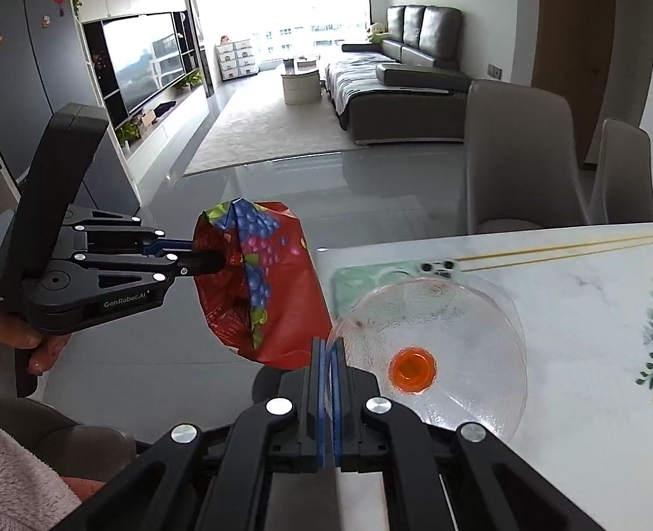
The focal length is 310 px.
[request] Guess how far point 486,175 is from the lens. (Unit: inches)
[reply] About 28.4 inches.
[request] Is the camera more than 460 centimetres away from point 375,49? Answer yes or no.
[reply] no
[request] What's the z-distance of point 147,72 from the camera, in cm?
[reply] Looks like 228.4 centimetres.
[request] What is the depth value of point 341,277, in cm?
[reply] Looks like 35.9 centimetres.
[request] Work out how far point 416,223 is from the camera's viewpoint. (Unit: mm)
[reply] That's 1543 millimetres.
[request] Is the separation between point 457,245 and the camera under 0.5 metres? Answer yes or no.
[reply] yes
